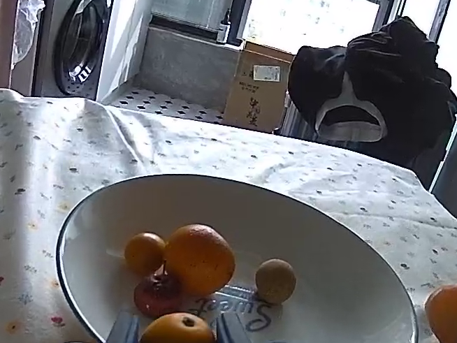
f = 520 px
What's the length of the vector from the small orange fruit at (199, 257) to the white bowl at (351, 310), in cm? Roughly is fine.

It's about 10 cm.

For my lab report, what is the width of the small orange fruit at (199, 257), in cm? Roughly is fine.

It's about 3 cm across.

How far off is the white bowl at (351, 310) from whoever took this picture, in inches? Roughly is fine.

It's roughly 12 in from the lens.

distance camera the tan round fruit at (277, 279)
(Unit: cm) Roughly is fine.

Roughly 30 cm from the viewpoint.

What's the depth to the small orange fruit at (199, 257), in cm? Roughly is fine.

Roughly 28 cm from the viewpoint.

